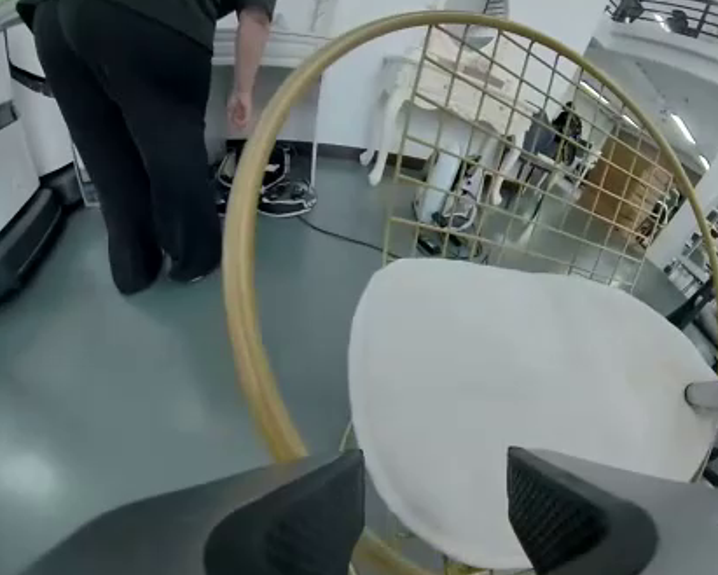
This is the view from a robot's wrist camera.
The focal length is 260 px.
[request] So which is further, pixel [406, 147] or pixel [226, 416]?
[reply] pixel [406, 147]
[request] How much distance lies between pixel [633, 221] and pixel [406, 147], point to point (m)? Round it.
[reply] 3.3 metres
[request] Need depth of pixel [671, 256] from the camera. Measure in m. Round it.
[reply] 1.6 metres
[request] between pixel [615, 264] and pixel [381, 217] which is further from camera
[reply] pixel [615, 264]
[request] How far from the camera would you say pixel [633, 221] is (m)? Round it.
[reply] 2.3 metres
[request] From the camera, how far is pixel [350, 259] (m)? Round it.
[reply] 1.0 metres
